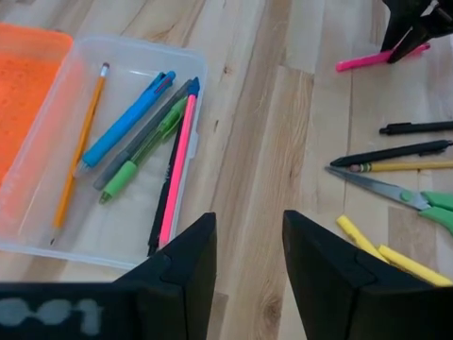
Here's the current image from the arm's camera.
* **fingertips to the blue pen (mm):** 216
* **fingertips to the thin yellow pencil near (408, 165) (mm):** 268
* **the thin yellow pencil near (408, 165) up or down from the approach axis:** down
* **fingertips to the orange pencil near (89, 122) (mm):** 239
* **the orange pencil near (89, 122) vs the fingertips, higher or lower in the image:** higher
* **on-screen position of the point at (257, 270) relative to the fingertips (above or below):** below
